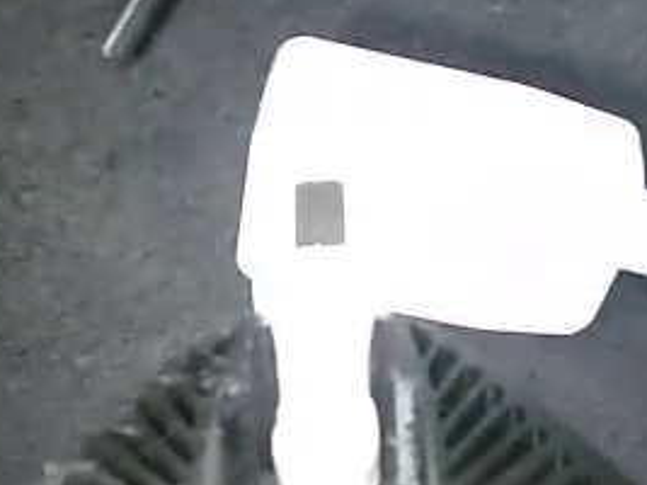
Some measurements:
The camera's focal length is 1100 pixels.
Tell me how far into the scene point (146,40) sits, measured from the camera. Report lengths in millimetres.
Approximately 154 mm.
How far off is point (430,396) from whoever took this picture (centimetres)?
Approximately 11.5 cm.
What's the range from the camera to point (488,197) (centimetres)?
Approximately 13.7 cm.
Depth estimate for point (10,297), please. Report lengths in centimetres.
Approximately 17.2 cm.
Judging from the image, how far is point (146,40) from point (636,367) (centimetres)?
Approximately 8.6 cm.
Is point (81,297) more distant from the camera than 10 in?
No.
